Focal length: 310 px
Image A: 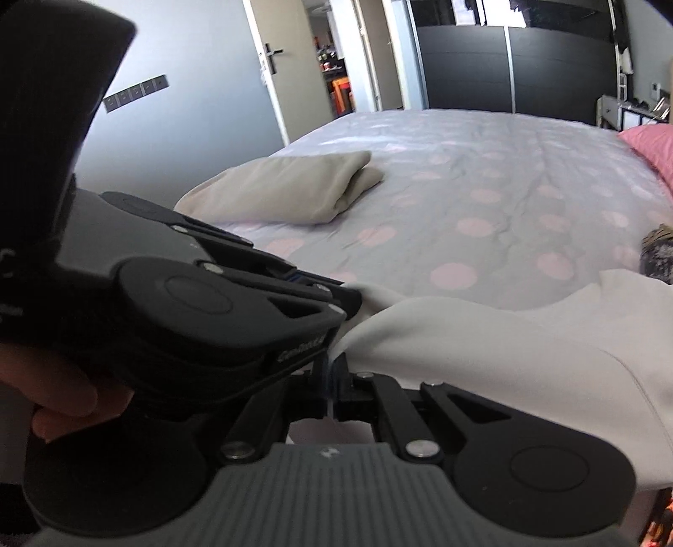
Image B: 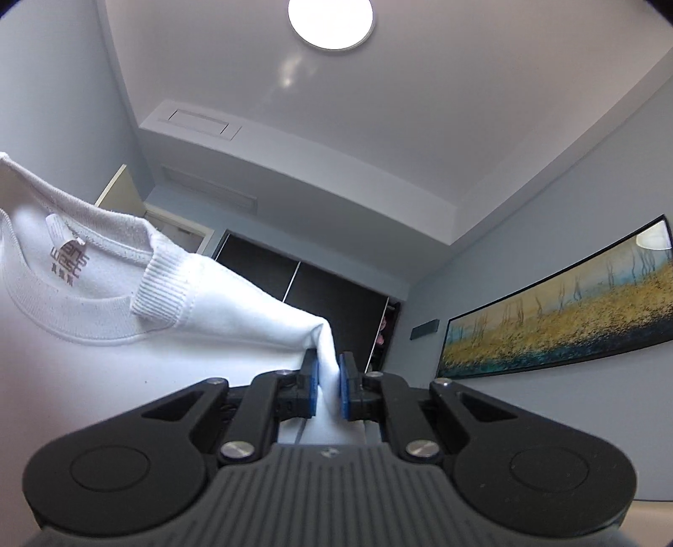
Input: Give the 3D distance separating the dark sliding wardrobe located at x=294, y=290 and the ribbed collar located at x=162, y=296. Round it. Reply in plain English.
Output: The Euclidean distance from the dark sliding wardrobe located at x=294, y=290 to the ribbed collar located at x=162, y=296 measures 2.7 m.
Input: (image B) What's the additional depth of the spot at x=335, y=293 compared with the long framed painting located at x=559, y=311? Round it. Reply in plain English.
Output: Measured from the camera, the spot at x=335, y=293 sits behind the long framed painting located at x=559, y=311 by 1.9 m.
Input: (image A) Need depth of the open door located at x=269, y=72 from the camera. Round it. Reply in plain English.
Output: As far as I can tell, the open door located at x=269, y=72 is 1.9 m from the camera.
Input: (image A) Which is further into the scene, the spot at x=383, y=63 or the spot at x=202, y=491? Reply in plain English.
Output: Comparing the spot at x=202, y=491 and the spot at x=383, y=63, the more distant object is the spot at x=383, y=63.
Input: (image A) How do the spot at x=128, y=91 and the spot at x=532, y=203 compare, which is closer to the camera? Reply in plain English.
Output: Comparing how far the spot at x=128, y=91 and the spot at x=532, y=203 are from the camera, the nearer is the spot at x=532, y=203.
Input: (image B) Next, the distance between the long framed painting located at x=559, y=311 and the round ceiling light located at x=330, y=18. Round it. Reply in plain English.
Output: Between the long framed painting located at x=559, y=311 and the round ceiling light located at x=330, y=18, the distance is 1.8 m.
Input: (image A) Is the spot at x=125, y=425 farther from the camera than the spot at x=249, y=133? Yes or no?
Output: No
